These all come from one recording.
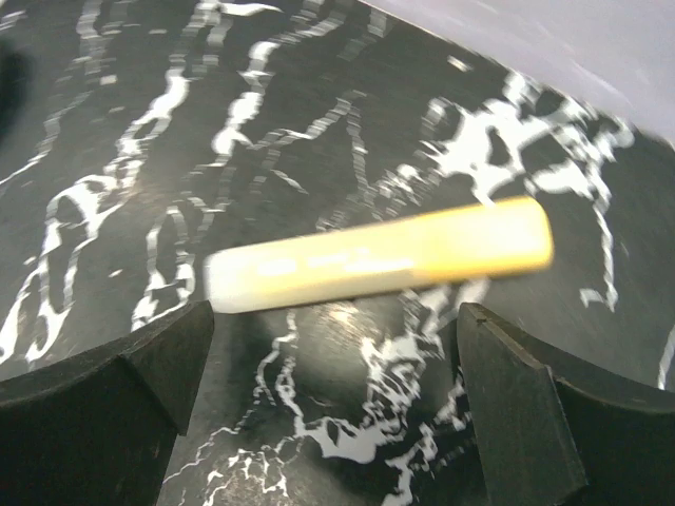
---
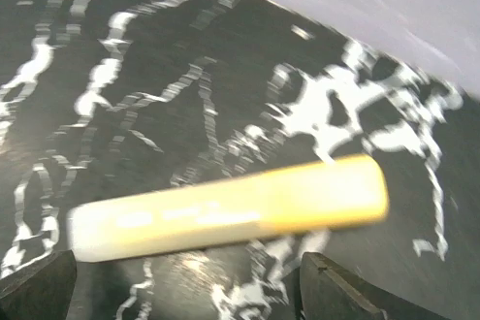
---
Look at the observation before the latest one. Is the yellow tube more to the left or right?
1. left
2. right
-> 2
